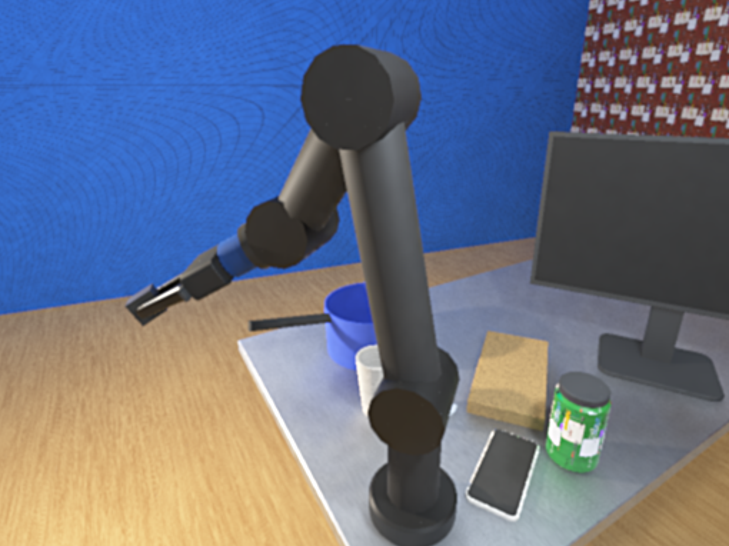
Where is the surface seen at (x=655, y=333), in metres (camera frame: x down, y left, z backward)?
(0.126, -0.614, -0.906)

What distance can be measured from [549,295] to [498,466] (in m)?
0.680

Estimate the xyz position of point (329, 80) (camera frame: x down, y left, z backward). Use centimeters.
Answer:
(-17.8, 3.2, -39.4)

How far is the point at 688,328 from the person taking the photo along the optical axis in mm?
1061

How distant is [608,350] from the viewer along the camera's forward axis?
0.962 metres

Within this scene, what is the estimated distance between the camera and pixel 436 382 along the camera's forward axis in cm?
52.3

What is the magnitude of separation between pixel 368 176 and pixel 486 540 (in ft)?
1.645

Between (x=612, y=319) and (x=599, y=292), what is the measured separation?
24.1cm

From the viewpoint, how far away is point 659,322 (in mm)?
894

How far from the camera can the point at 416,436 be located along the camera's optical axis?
20.42 inches

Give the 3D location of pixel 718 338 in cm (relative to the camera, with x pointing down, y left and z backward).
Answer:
(15.3, -84.2, -101.7)

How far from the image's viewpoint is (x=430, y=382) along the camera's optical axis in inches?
20.43

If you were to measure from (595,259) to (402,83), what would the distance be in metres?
0.686

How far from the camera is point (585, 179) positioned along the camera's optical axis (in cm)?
85.3

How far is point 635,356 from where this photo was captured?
940mm

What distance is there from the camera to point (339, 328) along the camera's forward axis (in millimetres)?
912

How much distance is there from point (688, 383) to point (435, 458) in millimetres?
621
